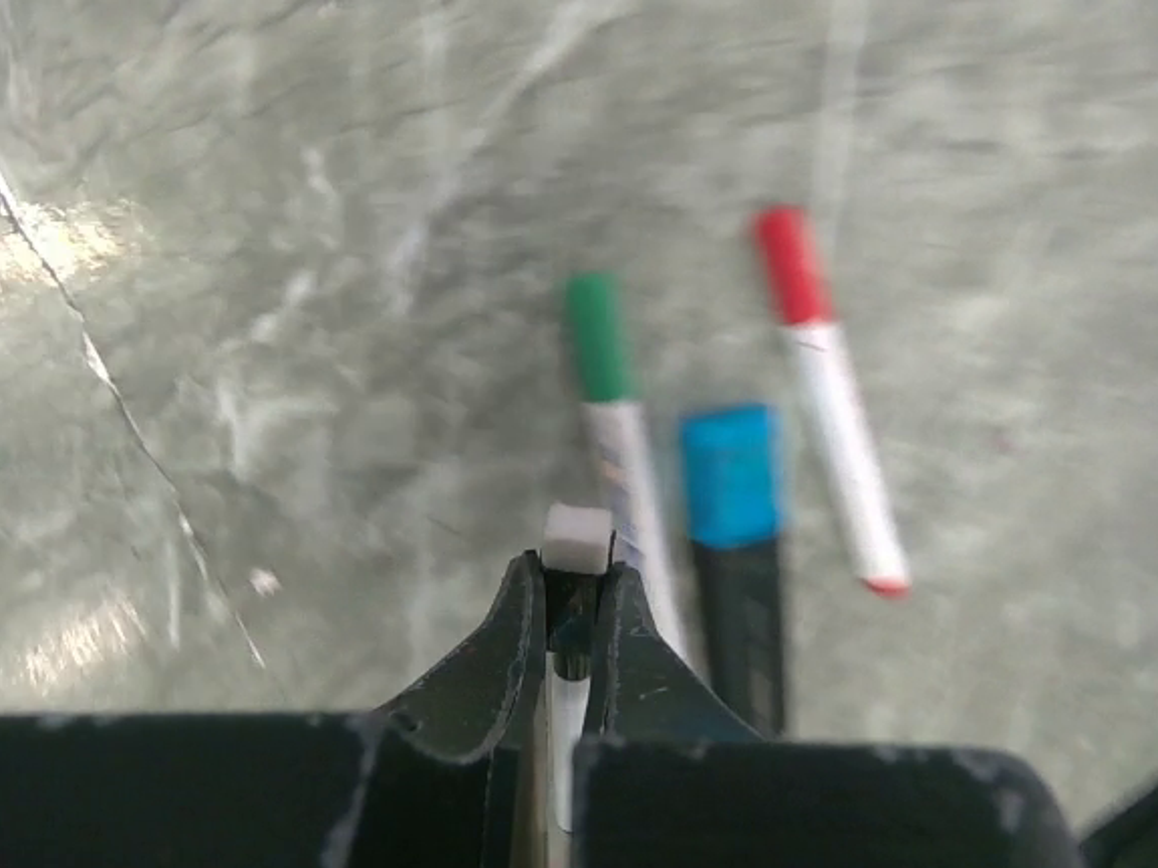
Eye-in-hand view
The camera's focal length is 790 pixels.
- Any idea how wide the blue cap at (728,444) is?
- 2.4 cm
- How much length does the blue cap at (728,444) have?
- 3.6 cm
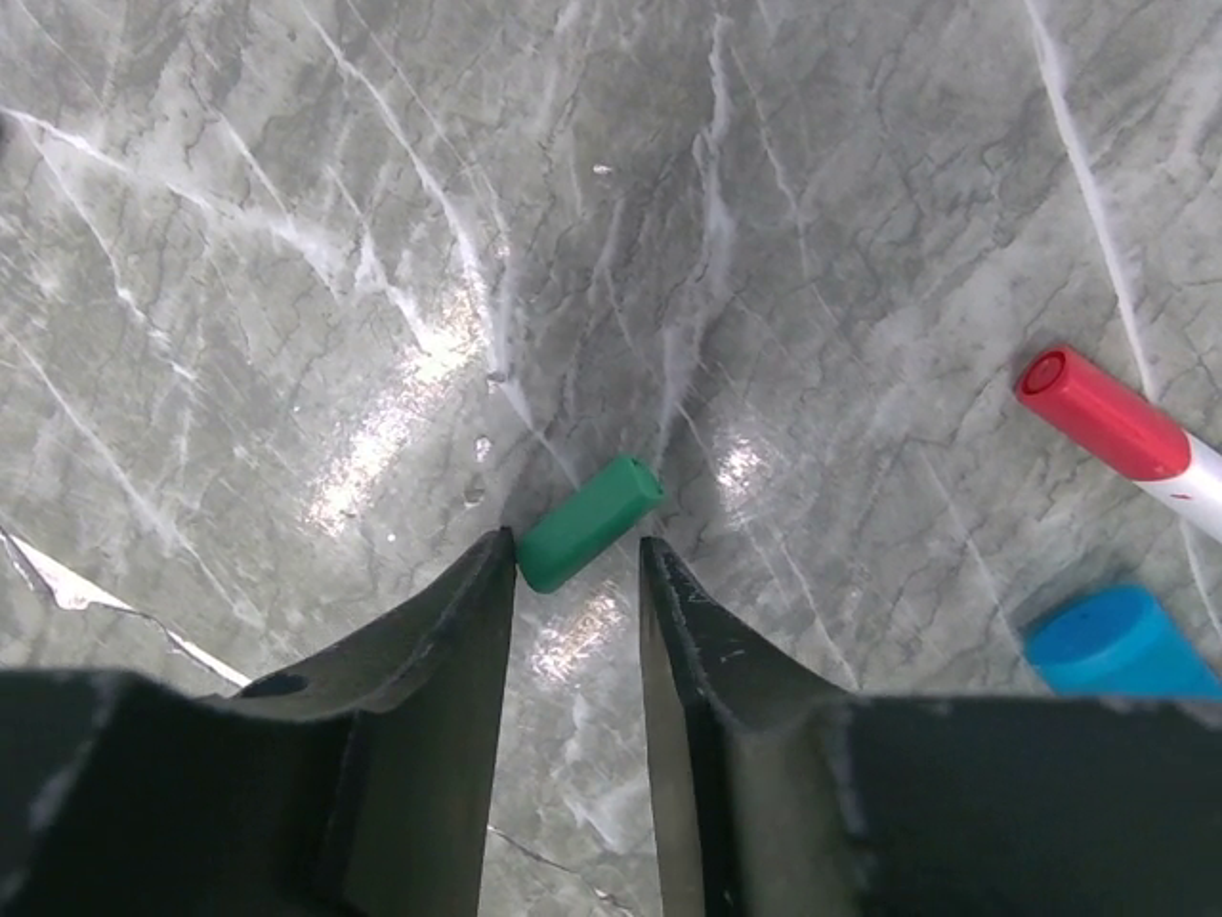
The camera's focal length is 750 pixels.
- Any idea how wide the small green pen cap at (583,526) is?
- 1.2 cm
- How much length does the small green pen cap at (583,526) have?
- 3.3 cm
